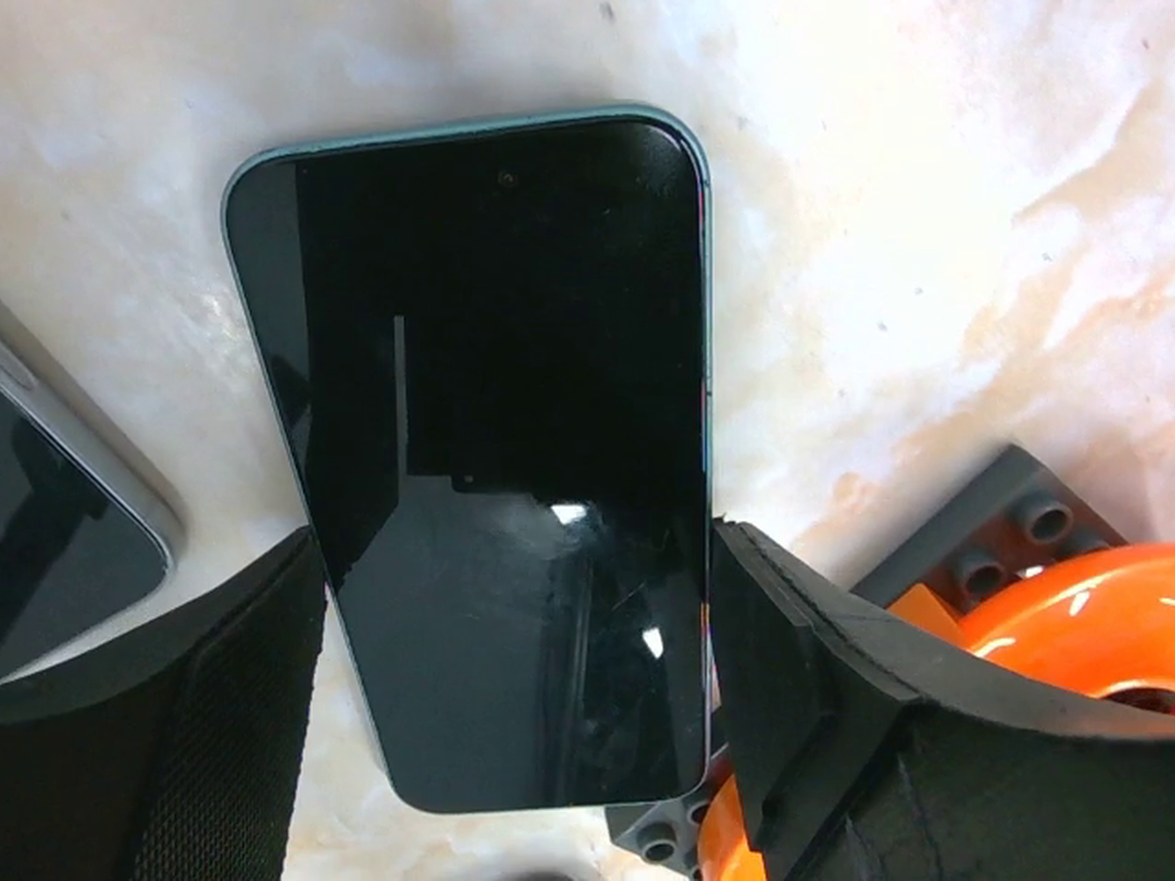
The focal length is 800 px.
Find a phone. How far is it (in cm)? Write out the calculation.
Pixel: (500, 423)
Edge pixels: (304, 493), (709, 445)
Span in the image = √((709 - 304)² + (493 - 445)²) = 408 px
True span ≈ 7.0 cm
Distance from the camera = focal length × true span / span in the image = 800 × 7.0 / 408 = 13.7 cm
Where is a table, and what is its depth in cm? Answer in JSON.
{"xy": [933, 221], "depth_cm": 13.5}
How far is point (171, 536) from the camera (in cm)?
14.5
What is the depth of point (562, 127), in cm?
10.8
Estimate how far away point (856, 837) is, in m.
0.09
